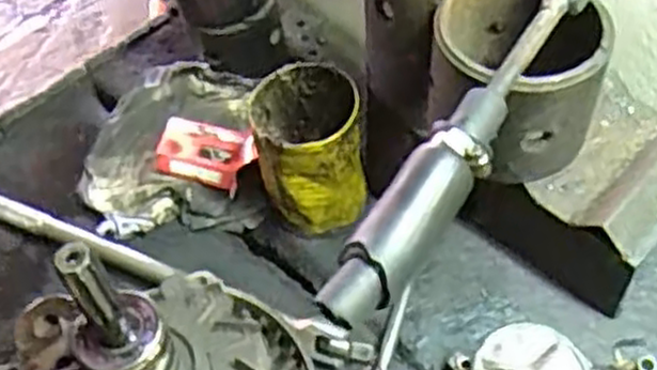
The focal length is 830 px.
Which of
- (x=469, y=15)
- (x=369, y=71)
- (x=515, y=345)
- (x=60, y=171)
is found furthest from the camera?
(x=60, y=171)

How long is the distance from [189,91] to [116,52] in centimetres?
9.8

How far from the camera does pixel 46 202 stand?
0.664 m

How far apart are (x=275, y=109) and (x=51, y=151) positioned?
0.704 ft

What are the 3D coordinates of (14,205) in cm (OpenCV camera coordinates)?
(-24.6, 1.6, 64.5)

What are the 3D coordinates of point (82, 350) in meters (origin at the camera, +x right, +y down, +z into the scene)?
(-0.093, 0.062, 0.315)

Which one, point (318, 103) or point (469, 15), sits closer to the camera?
point (469, 15)

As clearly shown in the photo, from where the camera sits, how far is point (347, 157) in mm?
559

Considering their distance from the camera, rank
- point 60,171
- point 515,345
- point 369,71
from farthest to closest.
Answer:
point 60,171, point 369,71, point 515,345

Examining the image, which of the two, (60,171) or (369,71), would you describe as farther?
(60,171)

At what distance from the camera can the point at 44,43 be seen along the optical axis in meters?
2.282

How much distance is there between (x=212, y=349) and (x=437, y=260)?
0.273 metres

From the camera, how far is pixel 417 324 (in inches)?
22.65

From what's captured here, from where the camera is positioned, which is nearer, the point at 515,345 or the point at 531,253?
the point at 515,345

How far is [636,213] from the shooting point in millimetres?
518

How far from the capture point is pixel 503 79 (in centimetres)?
38.9

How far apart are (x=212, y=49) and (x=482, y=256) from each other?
10.66 inches

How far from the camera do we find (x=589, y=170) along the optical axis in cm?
54.9

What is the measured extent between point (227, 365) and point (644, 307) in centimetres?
33.2

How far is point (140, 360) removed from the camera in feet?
1.031

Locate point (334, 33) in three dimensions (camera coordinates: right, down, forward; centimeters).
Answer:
(0.5, -13.4, 72.5)

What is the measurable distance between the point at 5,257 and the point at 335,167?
0.923 ft

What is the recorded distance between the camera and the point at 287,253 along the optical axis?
0.629 metres
